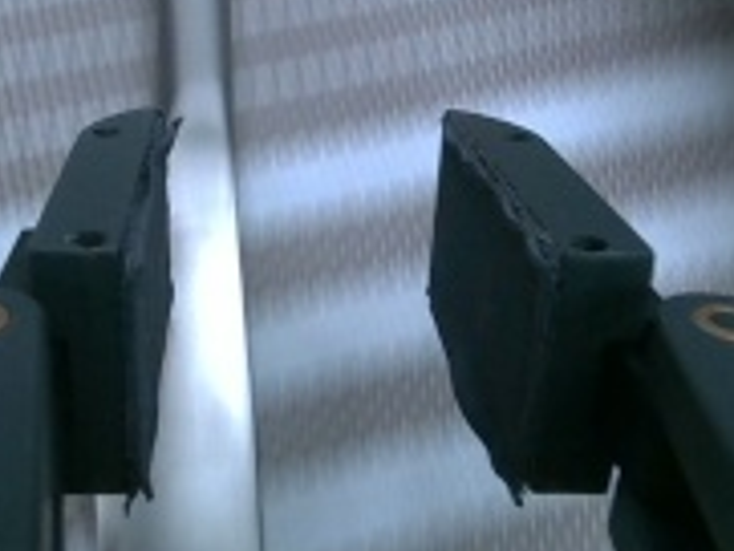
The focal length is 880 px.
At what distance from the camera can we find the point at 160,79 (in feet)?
0.431

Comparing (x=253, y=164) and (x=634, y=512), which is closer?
(x=634, y=512)

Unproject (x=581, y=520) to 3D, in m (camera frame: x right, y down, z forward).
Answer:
(0.027, 0.032, 0.123)

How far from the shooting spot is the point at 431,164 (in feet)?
0.447

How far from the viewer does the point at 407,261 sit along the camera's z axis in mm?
130

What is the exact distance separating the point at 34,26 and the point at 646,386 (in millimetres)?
104

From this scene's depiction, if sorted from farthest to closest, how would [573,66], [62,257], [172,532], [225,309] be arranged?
[573,66] > [225,309] > [172,532] > [62,257]

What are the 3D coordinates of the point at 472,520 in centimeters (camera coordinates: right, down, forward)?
(1.3, 3.2, 12.0)

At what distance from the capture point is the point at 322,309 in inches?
4.92

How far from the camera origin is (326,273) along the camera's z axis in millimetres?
127

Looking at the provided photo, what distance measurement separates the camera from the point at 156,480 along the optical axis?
100 mm

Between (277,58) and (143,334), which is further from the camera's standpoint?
(277,58)

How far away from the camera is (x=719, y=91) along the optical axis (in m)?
0.152

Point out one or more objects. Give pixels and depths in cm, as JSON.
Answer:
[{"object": "silver utensil handle", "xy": [200, 322], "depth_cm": 11.9}]

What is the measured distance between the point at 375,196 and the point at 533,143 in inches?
1.62

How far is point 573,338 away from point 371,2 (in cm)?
8.5

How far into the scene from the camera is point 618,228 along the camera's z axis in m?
0.080

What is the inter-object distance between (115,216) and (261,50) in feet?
0.224
